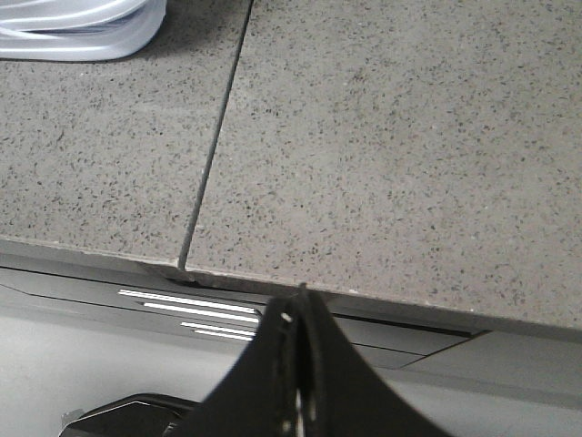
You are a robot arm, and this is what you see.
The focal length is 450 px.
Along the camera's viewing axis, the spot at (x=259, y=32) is 0.316 m out.
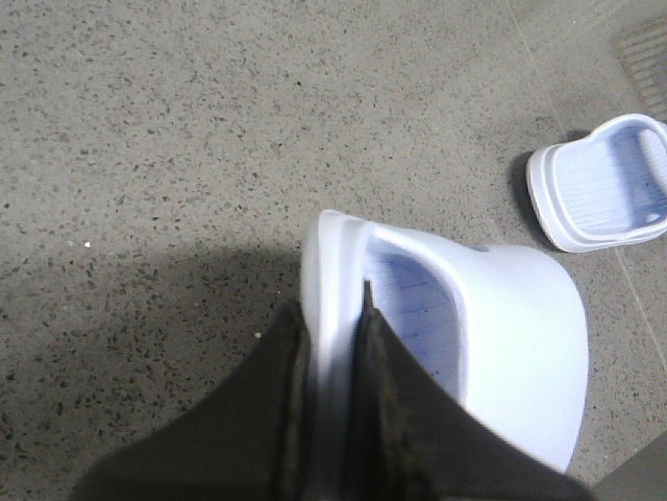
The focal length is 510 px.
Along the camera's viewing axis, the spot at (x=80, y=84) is 0.237 m out.
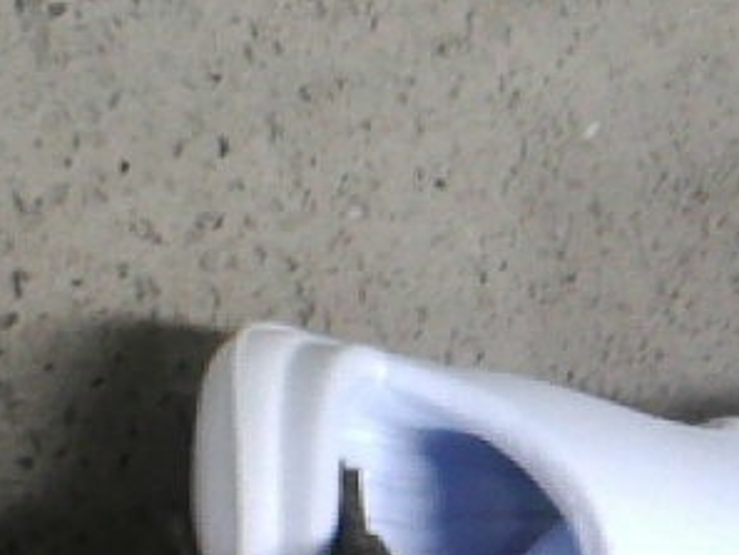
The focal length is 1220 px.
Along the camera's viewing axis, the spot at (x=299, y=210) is 0.186 m out.
